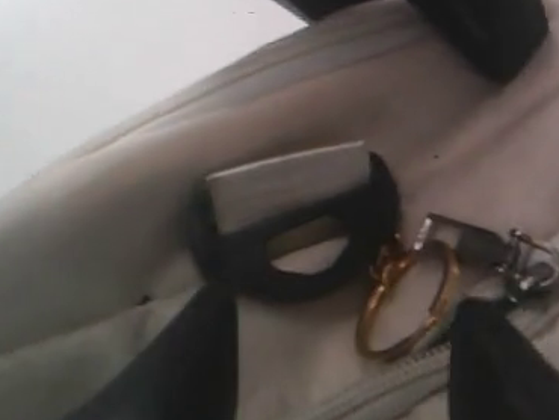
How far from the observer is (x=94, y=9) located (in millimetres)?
357

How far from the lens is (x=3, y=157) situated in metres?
0.308

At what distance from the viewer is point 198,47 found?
1.156ft

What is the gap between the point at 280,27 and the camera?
14.41 inches

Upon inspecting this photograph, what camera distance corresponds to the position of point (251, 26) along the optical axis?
1.196 ft

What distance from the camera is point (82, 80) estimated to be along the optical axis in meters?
0.335
